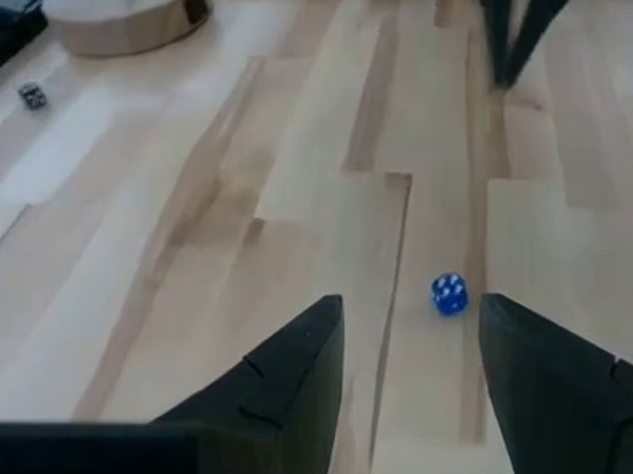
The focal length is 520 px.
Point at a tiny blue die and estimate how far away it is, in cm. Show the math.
Location: (449, 297)
Edge pixels: (450, 274), (450, 316)
Size in pixels = 316 - 274 = 42 px
Physical size: about 1.9 cm
Depth = focal length * physical size / size in pixels = 520 * 1.9 / 42 = 23.5 cm
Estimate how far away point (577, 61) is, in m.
0.385
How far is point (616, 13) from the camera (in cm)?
42.9
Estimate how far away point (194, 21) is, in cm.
45.7
